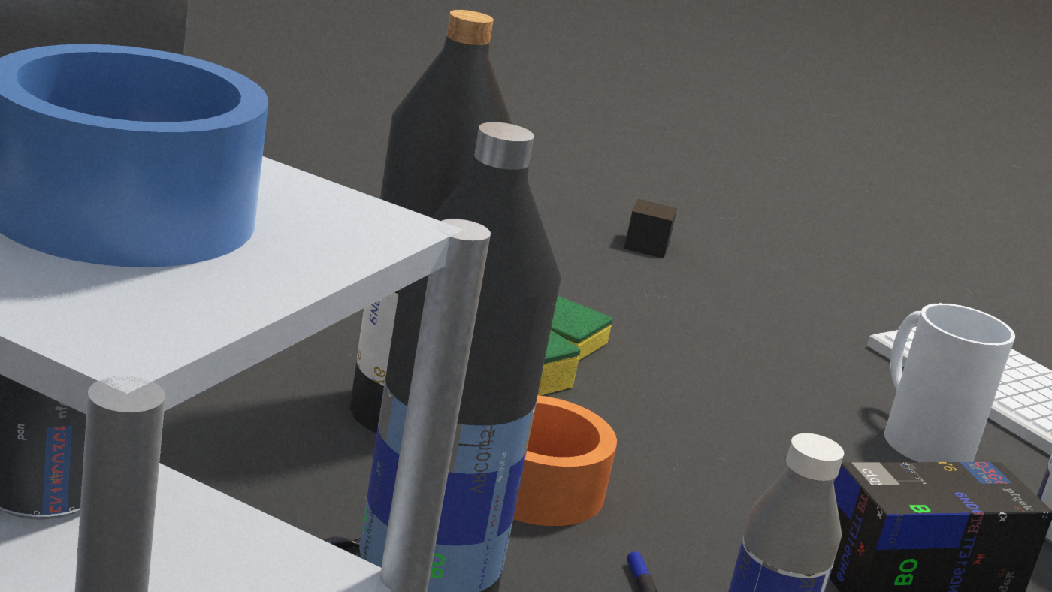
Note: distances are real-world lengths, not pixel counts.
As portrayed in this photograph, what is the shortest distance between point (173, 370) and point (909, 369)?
0.89m

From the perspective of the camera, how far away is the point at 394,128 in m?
1.05

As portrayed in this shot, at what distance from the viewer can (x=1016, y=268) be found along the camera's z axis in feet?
5.63

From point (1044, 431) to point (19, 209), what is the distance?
101.2 cm

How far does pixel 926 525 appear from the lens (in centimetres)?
99.9

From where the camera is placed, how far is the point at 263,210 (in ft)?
1.88

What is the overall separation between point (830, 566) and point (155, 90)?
494 mm

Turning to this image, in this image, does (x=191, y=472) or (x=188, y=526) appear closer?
(x=188, y=526)

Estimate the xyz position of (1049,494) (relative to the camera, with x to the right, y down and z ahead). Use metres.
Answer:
(0.394, 0.149, 1.143)

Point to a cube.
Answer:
[650,228]

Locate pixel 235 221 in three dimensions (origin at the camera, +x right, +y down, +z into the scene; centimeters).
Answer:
(-10.1, -2.6, 52.9)

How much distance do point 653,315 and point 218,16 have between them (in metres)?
0.97

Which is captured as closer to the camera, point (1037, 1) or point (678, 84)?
point (678, 84)

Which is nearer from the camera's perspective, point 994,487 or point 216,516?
point 216,516

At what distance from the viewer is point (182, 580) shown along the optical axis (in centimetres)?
62.8

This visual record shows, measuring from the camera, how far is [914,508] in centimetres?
99.9

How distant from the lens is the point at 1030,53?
2857mm

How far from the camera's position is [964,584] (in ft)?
3.39

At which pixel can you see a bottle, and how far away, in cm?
[793,524], 85.3 cm
